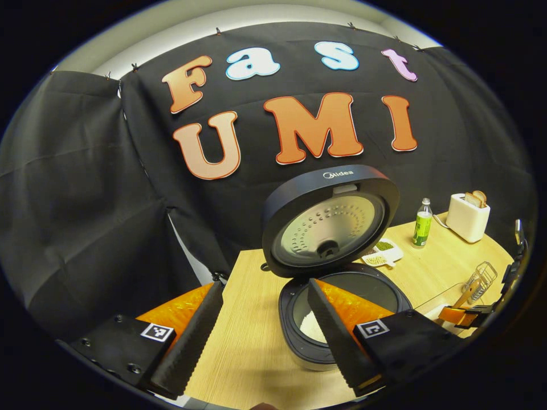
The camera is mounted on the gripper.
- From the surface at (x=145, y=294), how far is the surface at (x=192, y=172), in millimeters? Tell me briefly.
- Just about 663 millimetres.
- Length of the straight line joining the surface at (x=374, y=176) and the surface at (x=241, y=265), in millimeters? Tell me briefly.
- 664 millimetres or so.
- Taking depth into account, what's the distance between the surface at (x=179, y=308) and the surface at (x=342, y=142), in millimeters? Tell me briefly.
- About 715 millimetres apart.
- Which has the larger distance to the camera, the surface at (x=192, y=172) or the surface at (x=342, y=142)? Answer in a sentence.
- The more distant is the surface at (x=192, y=172).
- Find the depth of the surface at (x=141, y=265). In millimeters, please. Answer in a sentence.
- I'd estimate 577 millimetres.
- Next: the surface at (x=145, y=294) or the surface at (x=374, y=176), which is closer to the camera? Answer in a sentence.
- The surface at (x=374, y=176) is in front.
